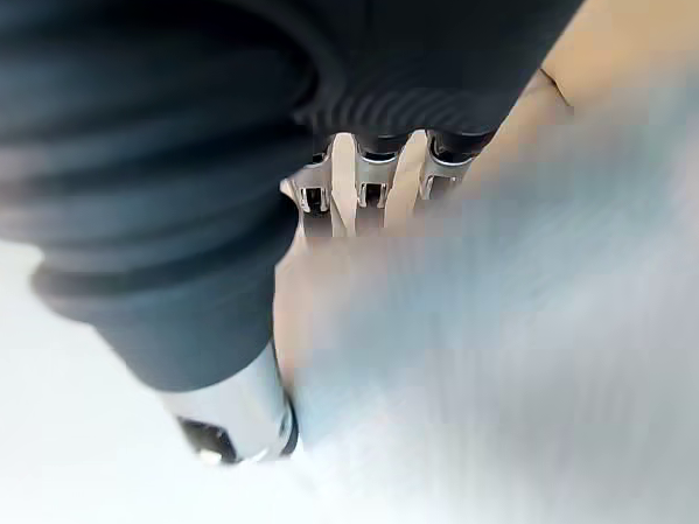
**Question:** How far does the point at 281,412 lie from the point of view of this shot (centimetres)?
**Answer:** 15.5

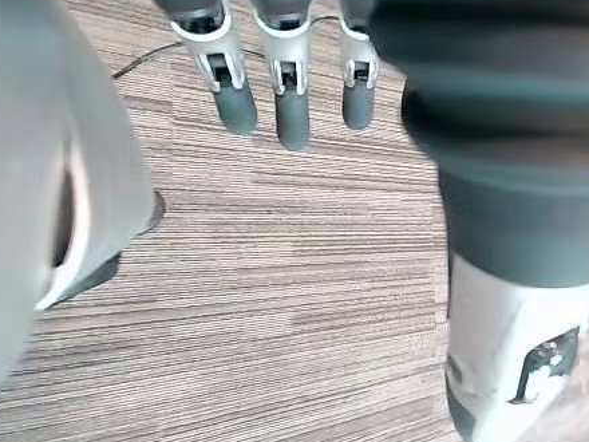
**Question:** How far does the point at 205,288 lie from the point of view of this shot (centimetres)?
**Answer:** 61.5

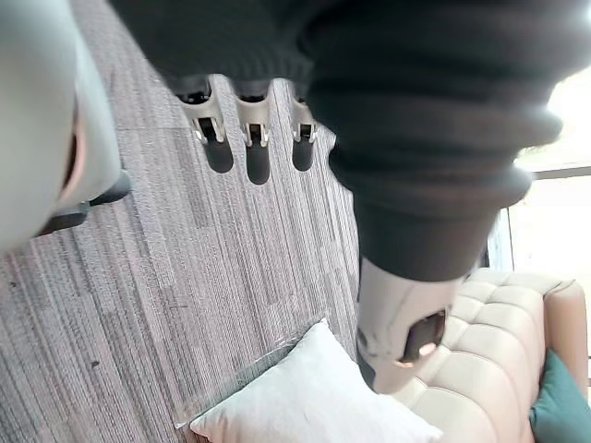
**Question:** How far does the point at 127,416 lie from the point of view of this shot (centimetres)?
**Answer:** 54.0

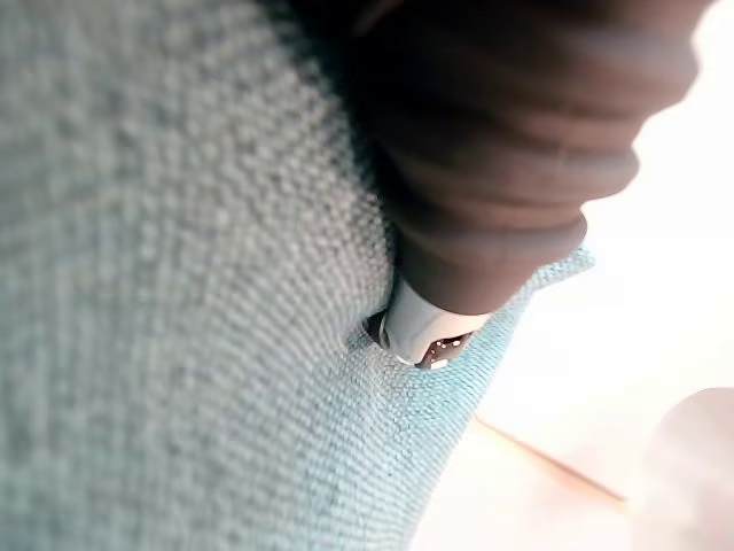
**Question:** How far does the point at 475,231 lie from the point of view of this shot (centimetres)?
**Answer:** 6.5

